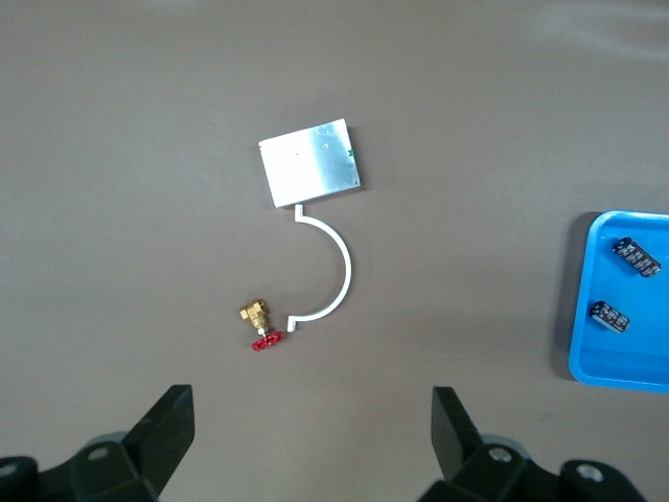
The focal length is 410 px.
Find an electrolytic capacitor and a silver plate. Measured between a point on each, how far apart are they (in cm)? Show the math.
Electrolytic capacitor: pixel (602, 313), depth ~ 59.5 cm
Silver plate: pixel (309, 162), depth ~ 59.1 cm
Gap in the image plane ~ 48.6 cm
Depth gap = 59.5 - 59.1 = 0.4 cm
Total distance = sqrt(gap in the image plane**2 + depth gap**2) = sqrt(48.6**2 + 0.4**2) = 48.6 cm
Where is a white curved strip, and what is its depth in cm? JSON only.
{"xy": [300, 219], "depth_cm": 61.7}
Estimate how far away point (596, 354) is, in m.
0.625
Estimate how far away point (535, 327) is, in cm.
63.1
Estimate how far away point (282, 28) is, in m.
0.608
